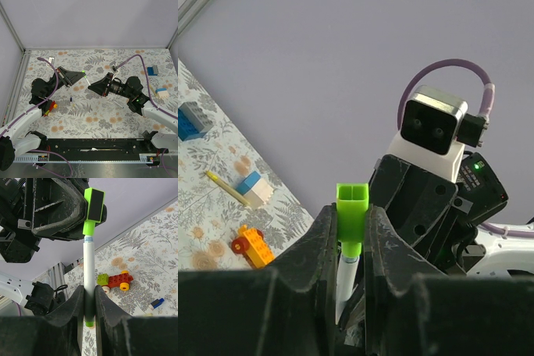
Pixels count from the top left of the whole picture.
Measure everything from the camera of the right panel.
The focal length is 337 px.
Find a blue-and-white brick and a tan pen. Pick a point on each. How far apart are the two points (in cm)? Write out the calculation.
Blue-and-white brick: pixel (256, 190), depth ≈ 67.8 cm
Tan pen: pixel (227, 188), depth ≈ 65.1 cm
Offset across the image ≈ 4.9 cm
Depth offset = 67.8 - 65.1 = 2.7 cm
Distance = √(offset across the image² + depth offset²) = √(4.9² + 2.7²) = 5.6 cm
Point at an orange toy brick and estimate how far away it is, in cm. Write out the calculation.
Location: (252, 245)
Edge pixels: (246, 257), (262, 235)
Span in the image = √((262 - 246)² + (257 - 235)²) = 27 px
Physical span ≈ 4.5 cm
Distance = focal length · physical span / span in the image = 337 · 4.5 / 27 = 56.2 cm
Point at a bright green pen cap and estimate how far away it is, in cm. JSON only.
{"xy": [352, 209], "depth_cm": 13.1}
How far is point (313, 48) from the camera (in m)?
0.79
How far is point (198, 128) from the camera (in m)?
0.66
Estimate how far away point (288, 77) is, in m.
0.82
